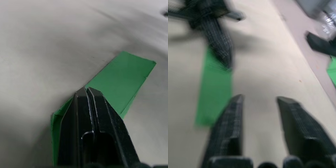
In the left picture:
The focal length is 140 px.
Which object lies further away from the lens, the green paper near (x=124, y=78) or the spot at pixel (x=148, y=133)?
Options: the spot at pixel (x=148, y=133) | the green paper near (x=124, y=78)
the green paper near (x=124, y=78)
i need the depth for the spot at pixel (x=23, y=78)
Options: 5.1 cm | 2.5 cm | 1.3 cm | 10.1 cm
10.1 cm
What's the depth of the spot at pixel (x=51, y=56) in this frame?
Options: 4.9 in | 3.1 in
4.9 in
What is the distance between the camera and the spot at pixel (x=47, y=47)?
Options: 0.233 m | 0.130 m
0.130 m
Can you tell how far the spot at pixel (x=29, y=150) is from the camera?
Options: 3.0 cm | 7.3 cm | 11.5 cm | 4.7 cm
7.3 cm
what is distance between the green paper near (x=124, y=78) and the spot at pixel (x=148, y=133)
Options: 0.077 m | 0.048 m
0.048 m
